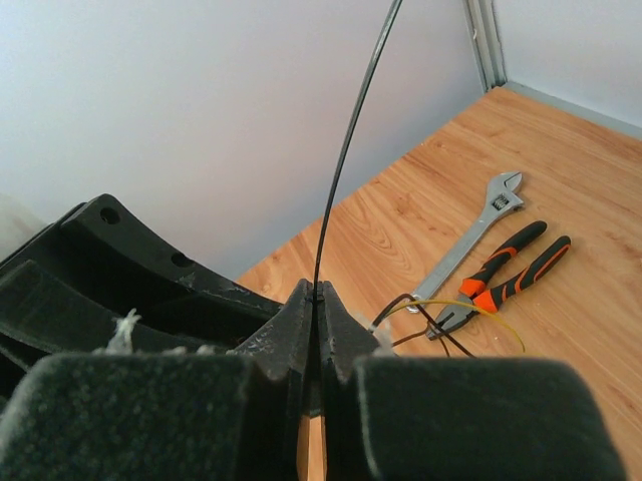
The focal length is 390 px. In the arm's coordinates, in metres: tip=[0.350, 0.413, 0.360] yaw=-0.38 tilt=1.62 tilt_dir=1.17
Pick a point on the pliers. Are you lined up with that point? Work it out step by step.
Pliers: at (473, 293)
Spot straight below the gripper: (476, 475)
Offset right in the picture ≈ 0.050 m
Offset up in the picture ≈ 0.182 m
Picture right, in the arm's axes = (cos(yaw), sin(yaw)) = (cos(-0.38), sin(-0.38)) = (0.929, -0.371)
Picture up, in the arm's axes = (-sin(yaw), cos(yaw)) = (0.371, 0.929)
Move = offset right × picture right + offset up × picture up = 0.050 × (0.929, -0.371) + 0.182 × (0.371, 0.929) = (0.114, 0.151) m
Goal = tip + move = (0.350, 0.413) + (0.114, 0.151) = (0.464, 0.564) m
Length of the move = √(0.114² + 0.151²) = 0.189 m
Lined up (within 0.02 m)? 0.189 ≥ 0.02, so no
